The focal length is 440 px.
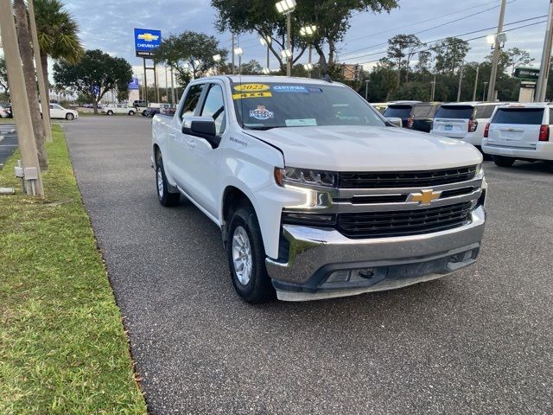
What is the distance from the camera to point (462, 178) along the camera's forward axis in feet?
10.9

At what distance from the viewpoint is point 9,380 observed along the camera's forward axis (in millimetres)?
2514

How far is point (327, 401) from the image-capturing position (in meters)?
2.49

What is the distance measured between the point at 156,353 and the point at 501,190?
798 centimetres

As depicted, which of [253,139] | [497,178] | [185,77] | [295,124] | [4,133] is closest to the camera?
[253,139]

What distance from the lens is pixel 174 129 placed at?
5.75m

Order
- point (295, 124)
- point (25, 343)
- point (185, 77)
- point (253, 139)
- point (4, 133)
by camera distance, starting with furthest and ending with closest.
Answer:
1. point (185, 77)
2. point (4, 133)
3. point (295, 124)
4. point (253, 139)
5. point (25, 343)

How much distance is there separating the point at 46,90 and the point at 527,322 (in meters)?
21.2

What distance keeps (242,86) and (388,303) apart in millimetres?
2478

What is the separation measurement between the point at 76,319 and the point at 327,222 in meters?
1.96

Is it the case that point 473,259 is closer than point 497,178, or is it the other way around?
point 473,259

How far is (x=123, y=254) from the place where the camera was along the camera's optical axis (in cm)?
471

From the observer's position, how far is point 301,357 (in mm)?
2910

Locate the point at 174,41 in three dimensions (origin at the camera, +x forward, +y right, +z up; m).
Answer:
(63.91, -14.87, 24.37)

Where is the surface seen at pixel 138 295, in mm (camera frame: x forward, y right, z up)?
(3744, -1183, -753)

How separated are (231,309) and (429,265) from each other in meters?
1.57

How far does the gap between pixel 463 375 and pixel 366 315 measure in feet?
2.91

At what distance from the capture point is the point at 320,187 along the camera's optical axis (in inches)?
113

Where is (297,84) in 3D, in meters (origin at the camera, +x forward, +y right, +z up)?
(4.62, 0.22, 1.31)

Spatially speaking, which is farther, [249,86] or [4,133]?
[4,133]

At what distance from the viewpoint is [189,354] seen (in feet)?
9.54

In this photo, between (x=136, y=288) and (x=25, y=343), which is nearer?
(x=25, y=343)

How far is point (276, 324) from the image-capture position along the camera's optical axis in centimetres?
332
